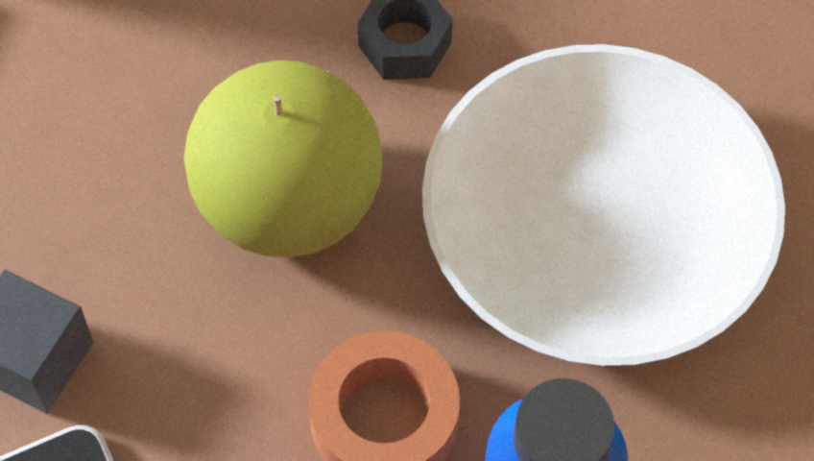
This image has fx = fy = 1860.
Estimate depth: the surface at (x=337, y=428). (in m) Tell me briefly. Roughly 0.643 m from the viewpoint.
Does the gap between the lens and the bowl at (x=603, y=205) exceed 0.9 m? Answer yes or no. No.
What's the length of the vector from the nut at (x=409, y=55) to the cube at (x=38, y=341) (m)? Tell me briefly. Estimated: 0.181 m.
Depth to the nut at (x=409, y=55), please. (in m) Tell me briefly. Somewhere near 0.715 m.
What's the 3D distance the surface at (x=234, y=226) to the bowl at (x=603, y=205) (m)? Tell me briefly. The distance is about 0.142 m.
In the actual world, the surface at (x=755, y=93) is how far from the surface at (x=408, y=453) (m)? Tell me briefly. It's about 0.208 m.
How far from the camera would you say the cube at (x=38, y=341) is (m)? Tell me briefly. Roughly 0.644 m.
